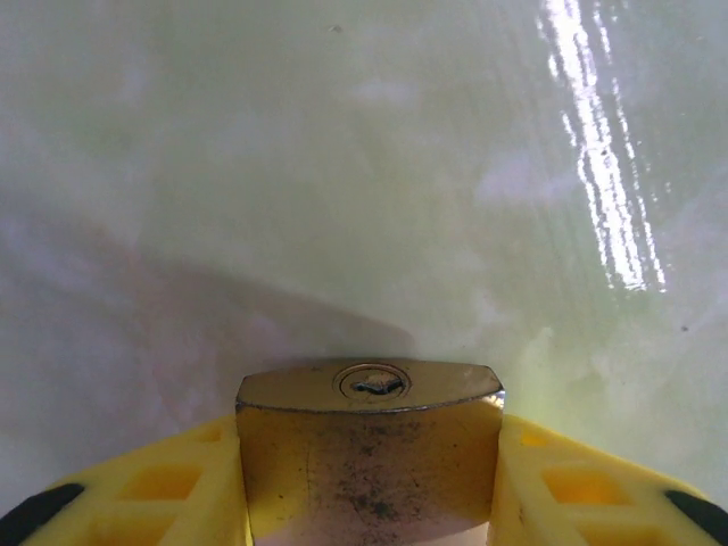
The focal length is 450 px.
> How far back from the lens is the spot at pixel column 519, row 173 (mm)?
79
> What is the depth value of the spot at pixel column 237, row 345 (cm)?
9.2
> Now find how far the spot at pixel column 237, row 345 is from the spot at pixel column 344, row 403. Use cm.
3.0
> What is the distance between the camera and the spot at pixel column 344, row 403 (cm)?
7.5
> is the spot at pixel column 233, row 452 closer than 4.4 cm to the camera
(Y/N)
N
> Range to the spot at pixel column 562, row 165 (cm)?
7.8
